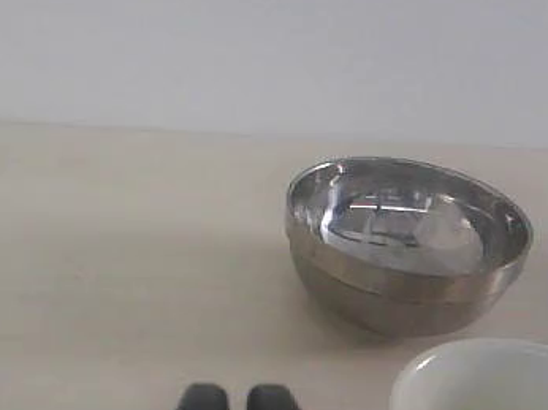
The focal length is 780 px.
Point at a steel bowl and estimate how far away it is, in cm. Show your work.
Location: (404, 246)
Edge pixels: (290, 246), (529, 246)
Apparent size = 529 − 290 = 239 px
True size ≈ 13.2 cm
Distance from the camera = focal length × true size ÷ apparent size = 780 × 13.2 ÷ 239 = 43.1 cm
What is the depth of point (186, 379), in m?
0.41
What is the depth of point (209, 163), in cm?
63.3
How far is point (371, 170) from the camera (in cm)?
49.7
